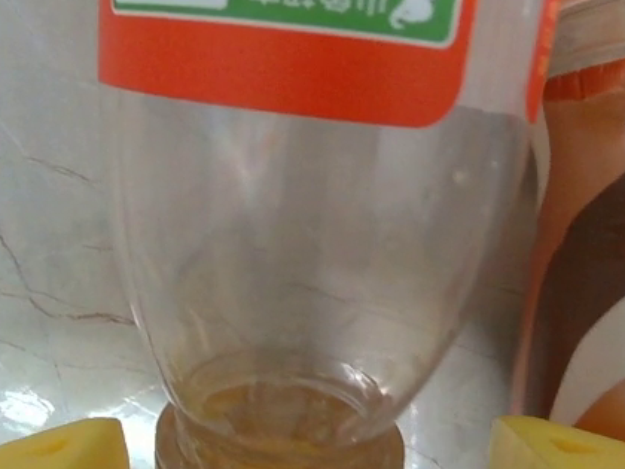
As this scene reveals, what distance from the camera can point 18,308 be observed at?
10.9 cm

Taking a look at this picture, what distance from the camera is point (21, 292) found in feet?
0.355

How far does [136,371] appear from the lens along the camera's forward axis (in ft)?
0.377

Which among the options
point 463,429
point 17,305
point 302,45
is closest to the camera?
point 302,45

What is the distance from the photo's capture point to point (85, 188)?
0.349ft

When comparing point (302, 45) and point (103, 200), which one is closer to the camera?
point (302, 45)

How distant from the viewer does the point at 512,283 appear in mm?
125

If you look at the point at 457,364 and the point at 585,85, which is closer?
the point at 585,85

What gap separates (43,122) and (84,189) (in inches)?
0.54

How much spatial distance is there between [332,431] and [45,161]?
0.226 ft

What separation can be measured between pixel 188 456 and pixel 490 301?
0.232 feet

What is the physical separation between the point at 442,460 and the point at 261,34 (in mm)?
104

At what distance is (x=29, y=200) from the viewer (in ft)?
0.345

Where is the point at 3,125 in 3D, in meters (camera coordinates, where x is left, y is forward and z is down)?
(0.055, 0.102, -0.019)

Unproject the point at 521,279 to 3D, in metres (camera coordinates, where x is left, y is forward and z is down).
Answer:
(-0.045, 0.126, 0.009)

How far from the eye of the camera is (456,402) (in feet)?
0.422

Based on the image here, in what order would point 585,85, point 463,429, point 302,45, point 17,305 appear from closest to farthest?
point 302,45 → point 585,85 → point 17,305 → point 463,429

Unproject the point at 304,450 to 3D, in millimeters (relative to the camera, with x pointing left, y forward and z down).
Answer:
(1, 86, 32)

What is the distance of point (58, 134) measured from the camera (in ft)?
0.341

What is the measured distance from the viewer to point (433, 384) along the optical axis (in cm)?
12.7

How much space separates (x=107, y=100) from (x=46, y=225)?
0.089ft

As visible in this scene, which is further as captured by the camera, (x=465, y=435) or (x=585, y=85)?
(x=465, y=435)

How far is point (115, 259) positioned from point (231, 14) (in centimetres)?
6.0
